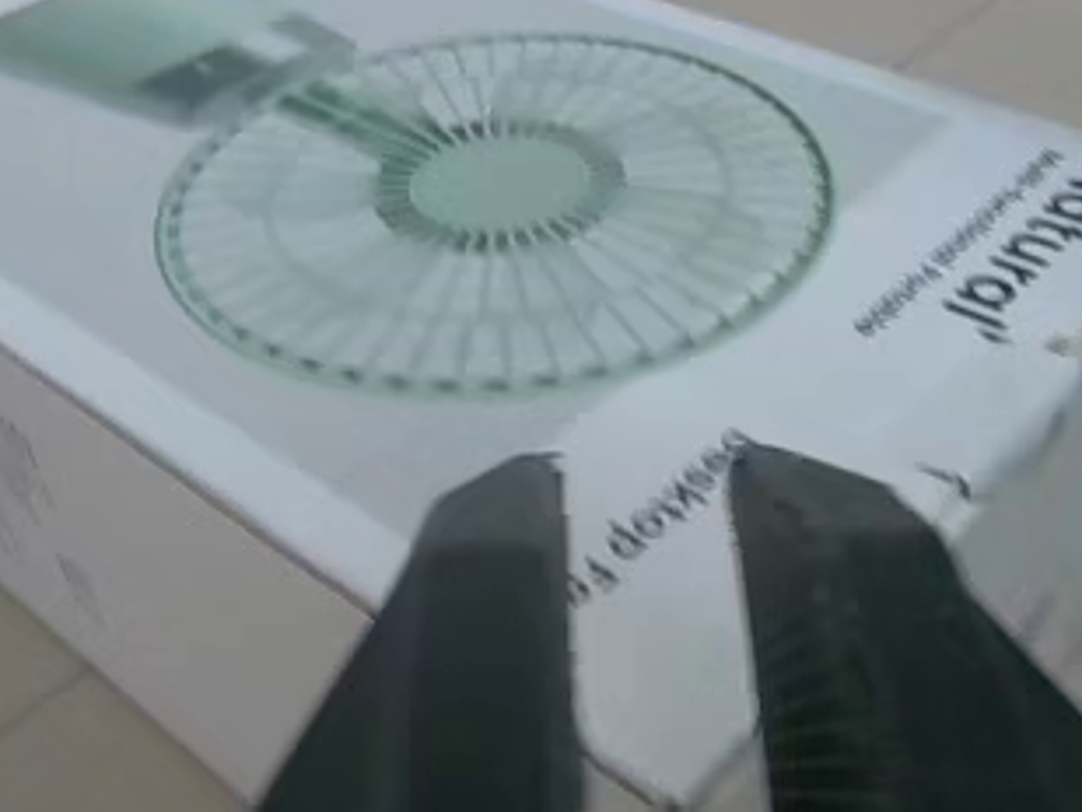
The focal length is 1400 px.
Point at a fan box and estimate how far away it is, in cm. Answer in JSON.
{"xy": [264, 218], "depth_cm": 22.2}
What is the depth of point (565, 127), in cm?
24.2
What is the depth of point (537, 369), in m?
0.192
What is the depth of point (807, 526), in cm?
8.2
